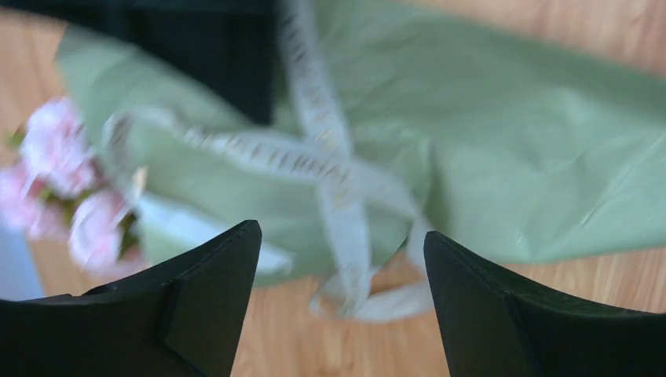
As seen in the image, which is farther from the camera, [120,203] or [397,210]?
[120,203]

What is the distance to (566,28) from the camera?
0.685 feet

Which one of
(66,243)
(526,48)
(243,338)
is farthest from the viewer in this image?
(66,243)

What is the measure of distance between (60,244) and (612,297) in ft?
1.94

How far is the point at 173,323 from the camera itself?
8.2 centimetres

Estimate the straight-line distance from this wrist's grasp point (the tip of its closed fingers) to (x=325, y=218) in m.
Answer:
0.07

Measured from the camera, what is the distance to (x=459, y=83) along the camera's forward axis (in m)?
0.20

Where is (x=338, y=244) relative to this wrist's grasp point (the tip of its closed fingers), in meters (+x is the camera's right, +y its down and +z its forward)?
(0.000, 0.016, 0.073)

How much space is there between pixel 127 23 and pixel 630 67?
27.2 centimetres

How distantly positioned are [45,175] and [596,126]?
0.36 m

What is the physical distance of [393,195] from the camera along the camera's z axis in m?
0.22

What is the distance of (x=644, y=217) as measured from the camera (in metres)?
0.18

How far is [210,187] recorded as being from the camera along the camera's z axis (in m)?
0.21

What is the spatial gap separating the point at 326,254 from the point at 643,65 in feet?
0.75

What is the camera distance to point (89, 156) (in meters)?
0.24

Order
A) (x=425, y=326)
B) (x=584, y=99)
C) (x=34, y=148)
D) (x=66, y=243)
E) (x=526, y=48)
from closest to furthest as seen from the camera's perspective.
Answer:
(x=584, y=99) < (x=526, y=48) < (x=34, y=148) < (x=425, y=326) < (x=66, y=243)

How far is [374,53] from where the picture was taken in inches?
8.15

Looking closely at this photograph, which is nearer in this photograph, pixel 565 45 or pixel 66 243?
pixel 565 45

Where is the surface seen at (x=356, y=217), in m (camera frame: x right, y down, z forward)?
(0.011, 0.017, 0.217)

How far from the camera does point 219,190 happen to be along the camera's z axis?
208 millimetres

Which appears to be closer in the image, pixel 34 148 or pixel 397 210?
pixel 397 210

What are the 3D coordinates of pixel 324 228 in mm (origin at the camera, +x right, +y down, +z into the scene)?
(-9, 23, 216)

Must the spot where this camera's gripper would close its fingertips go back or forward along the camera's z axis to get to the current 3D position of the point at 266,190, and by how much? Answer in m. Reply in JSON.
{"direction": "forward", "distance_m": 0.056}

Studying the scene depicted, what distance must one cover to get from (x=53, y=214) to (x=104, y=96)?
10.6 cm

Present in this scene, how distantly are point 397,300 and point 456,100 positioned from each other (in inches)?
7.29

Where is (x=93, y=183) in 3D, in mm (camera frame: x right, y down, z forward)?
(-186, -7, 253)

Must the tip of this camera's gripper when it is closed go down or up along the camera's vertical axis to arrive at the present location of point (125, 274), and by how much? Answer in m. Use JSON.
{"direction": "down", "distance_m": 0.044}
